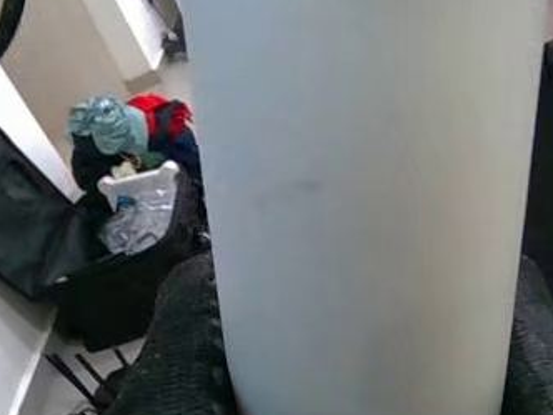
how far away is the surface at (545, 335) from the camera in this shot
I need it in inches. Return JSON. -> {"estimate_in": 3}
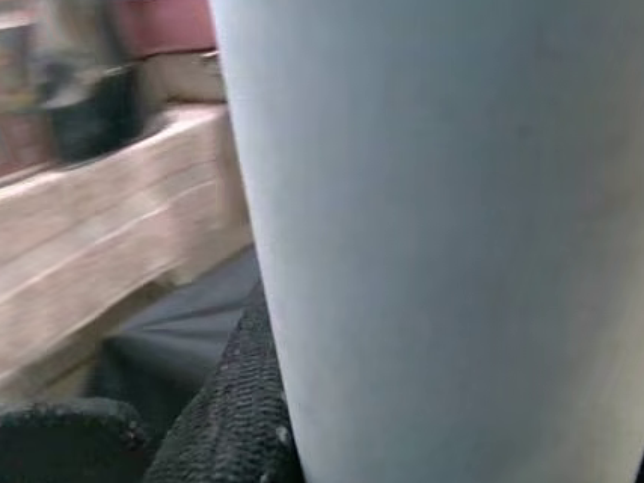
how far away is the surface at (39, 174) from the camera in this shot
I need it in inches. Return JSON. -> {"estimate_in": 36}
